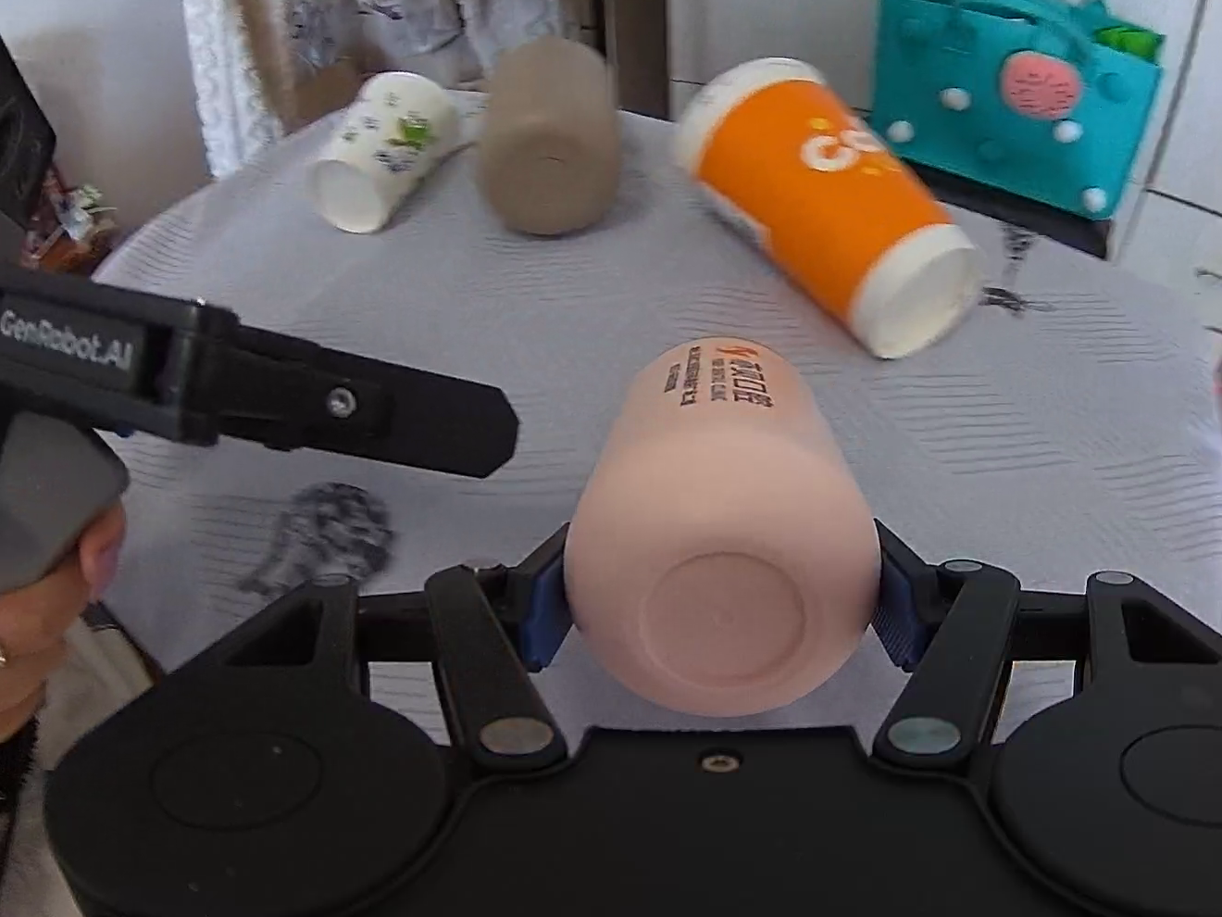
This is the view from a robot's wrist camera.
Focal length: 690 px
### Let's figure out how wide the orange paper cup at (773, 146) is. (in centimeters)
approx. 6.8 cm

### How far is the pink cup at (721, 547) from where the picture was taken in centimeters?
approx. 10.2 cm

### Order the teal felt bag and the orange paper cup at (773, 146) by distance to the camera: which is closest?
the orange paper cup

